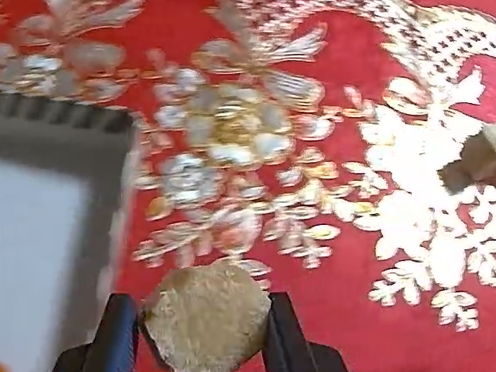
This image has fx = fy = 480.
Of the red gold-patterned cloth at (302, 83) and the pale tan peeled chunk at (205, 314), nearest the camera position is the pale tan peeled chunk.
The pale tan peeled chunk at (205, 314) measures 28 mm across.
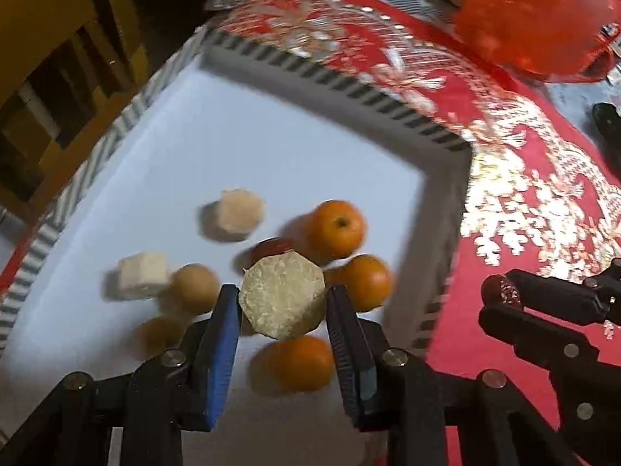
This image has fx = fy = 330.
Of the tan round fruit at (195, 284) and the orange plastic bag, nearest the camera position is the tan round fruit.
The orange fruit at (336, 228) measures 35 mm across.
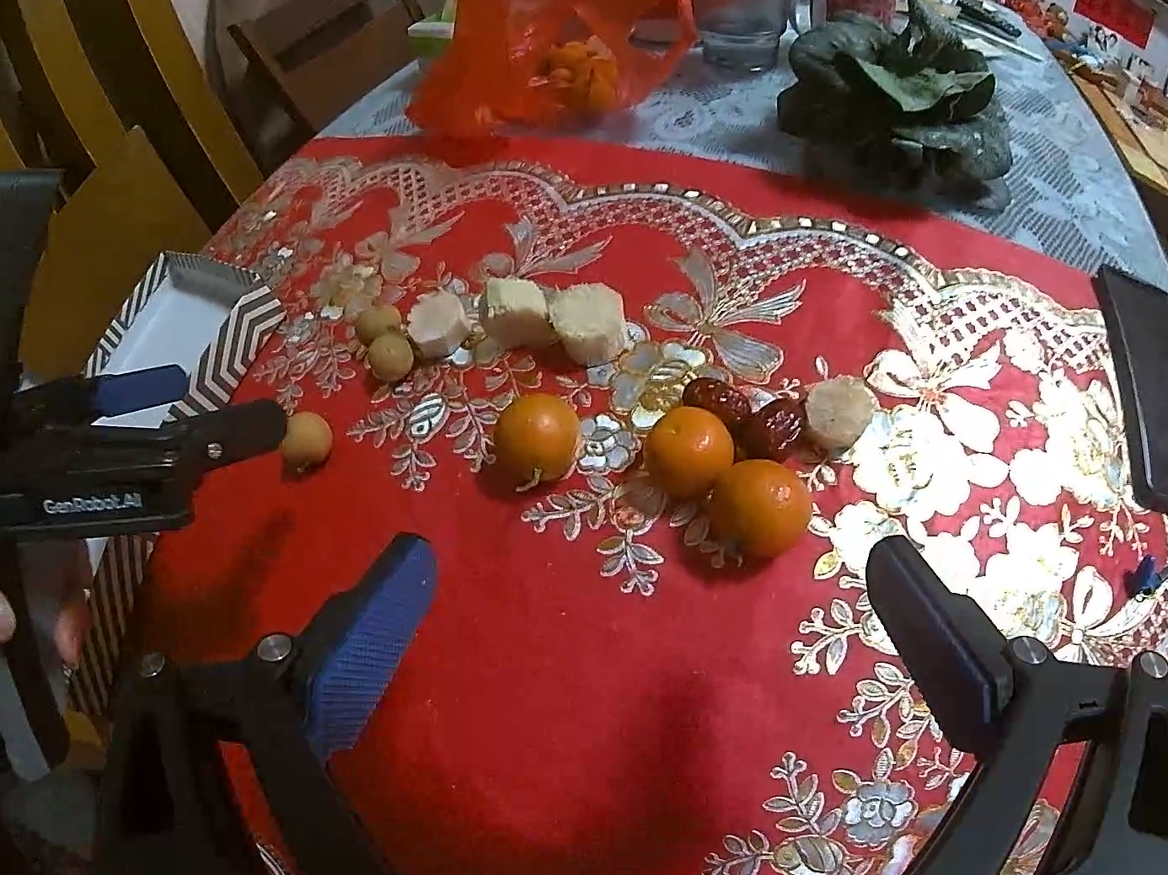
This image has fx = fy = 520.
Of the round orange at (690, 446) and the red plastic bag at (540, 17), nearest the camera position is the round orange.
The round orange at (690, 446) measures 32 mm across.
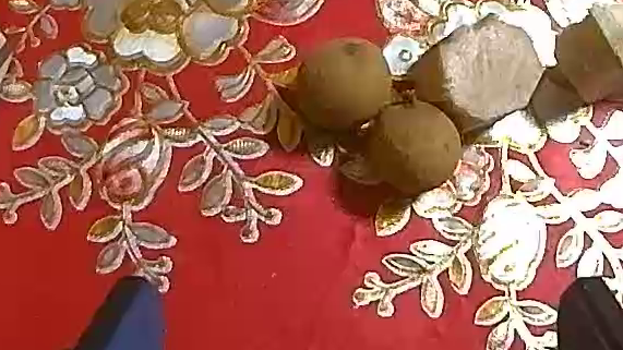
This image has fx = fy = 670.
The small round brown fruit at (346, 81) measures 26 mm across.
